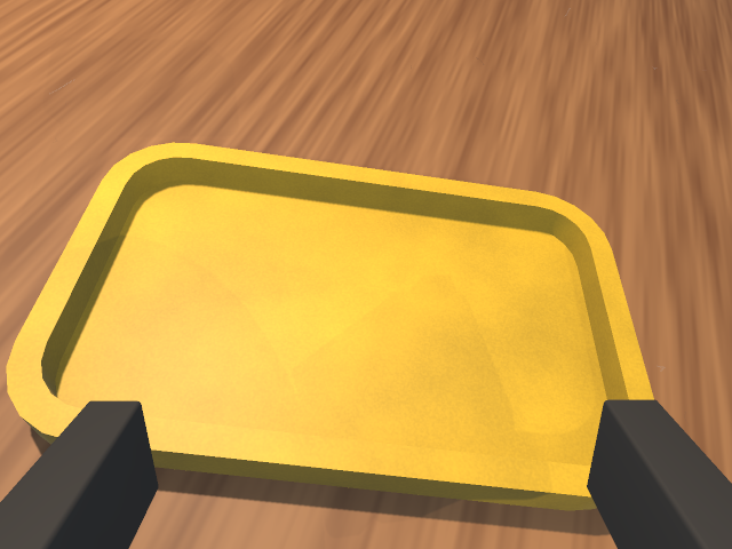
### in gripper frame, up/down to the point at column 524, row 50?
0.066 meters up

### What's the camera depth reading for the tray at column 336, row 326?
0.158 meters

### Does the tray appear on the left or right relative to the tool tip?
left

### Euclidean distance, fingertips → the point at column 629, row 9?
0.334 meters

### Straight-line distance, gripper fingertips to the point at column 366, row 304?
0.070 meters

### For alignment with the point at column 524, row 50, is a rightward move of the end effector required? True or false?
true

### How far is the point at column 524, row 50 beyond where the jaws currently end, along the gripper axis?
0.222 meters

